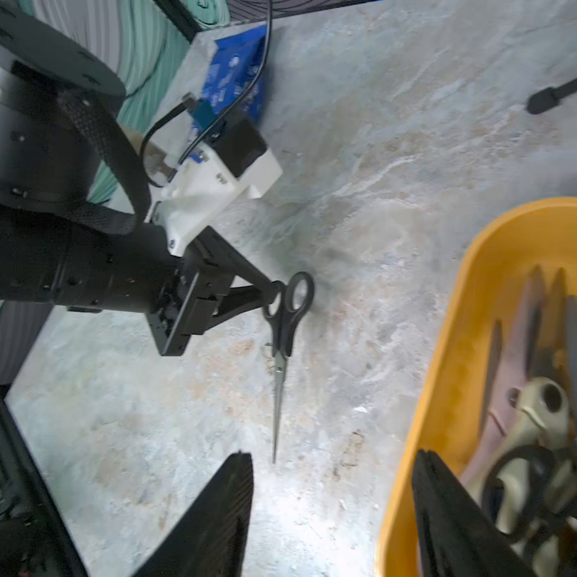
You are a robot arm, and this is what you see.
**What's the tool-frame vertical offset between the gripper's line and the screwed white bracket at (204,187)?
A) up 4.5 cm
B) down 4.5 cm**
A)

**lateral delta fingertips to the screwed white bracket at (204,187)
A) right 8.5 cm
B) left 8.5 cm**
B)

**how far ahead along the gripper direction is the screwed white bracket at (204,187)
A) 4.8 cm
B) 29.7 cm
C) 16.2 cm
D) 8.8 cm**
C)

